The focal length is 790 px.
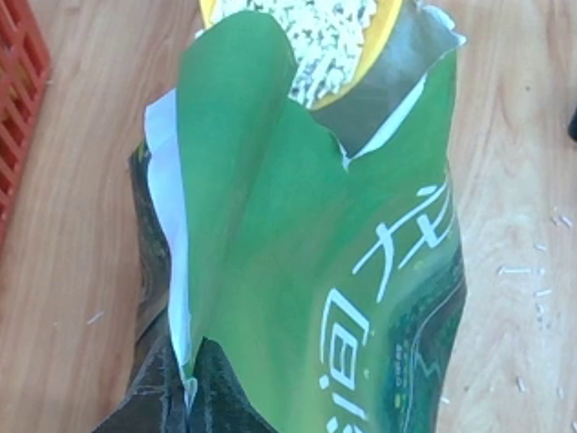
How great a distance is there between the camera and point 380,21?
8.11 inches

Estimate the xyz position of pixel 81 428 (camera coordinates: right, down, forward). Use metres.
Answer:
(-0.113, 0.115, 0.414)

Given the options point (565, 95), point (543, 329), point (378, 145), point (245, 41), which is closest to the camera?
point (245, 41)

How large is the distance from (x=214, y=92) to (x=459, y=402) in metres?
0.298

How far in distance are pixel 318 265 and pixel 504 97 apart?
0.283 m

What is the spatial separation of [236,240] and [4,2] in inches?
11.35

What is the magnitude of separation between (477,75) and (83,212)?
234mm

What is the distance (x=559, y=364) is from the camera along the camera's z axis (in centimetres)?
41.1

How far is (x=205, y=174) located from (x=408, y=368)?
17.6cm

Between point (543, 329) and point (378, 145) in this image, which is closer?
point (378, 145)

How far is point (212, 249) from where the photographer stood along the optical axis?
5.45 inches

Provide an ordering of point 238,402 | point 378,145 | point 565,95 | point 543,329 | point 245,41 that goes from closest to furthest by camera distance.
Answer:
1. point 238,402
2. point 245,41
3. point 378,145
4. point 543,329
5. point 565,95

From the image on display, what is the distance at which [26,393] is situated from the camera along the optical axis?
42.0 centimetres

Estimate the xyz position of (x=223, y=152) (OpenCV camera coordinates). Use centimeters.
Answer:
(-1.2, -1.2, 14.7)

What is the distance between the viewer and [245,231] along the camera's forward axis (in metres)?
0.162

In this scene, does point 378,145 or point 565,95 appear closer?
point 378,145

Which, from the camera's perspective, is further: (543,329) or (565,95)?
(565,95)

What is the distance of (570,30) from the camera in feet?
1.510

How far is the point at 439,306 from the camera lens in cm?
30.5

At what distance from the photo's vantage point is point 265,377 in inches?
6.74

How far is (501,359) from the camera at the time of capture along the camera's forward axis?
1.355 feet

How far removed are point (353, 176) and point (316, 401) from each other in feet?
0.190

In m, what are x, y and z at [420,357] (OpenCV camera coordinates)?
(0.050, 0.055, 0.311)
